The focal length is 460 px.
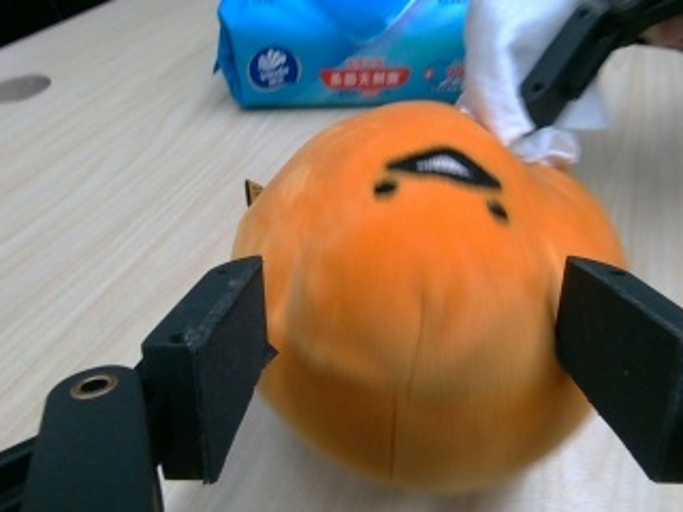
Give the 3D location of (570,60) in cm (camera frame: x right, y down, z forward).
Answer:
(7.3, -6.2, 14.3)

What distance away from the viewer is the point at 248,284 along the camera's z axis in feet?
0.291

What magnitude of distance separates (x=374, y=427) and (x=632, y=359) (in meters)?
0.050

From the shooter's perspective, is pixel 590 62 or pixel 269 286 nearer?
pixel 269 286

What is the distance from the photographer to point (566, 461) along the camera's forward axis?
6.23 inches

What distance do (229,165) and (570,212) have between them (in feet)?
0.733

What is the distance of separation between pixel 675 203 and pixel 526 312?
22.0 cm

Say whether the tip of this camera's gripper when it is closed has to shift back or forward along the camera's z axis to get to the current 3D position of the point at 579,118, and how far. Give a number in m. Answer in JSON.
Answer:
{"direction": "forward", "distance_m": 0.044}

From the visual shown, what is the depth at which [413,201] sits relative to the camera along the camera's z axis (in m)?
0.115

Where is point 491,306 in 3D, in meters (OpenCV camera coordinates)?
(0.030, 0.010, 0.091)

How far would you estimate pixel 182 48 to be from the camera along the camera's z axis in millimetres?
432

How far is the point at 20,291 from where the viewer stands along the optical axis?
0.234 meters

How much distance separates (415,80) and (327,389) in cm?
27.2

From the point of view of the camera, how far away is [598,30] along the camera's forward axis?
143 millimetres

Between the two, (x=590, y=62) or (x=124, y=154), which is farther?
(x=124, y=154)

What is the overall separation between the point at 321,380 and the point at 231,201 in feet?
0.634

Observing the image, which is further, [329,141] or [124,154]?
[124,154]

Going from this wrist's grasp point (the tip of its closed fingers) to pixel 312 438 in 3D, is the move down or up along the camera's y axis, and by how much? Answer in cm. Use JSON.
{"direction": "down", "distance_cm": 3.5}

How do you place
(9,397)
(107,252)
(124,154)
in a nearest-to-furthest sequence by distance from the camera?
(9,397), (107,252), (124,154)

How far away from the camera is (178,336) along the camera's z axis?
7.0cm

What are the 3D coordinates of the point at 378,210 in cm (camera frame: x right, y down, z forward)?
(0.9, -1.1, 11.4)

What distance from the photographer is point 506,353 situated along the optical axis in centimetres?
9.1

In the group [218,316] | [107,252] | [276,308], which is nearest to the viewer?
[218,316]

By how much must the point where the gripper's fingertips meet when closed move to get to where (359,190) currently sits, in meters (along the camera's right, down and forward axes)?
(-0.012, -0.024, 0.007)

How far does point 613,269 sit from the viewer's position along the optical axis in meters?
0.087

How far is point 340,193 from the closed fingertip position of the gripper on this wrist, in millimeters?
31

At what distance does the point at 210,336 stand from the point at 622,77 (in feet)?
1.322
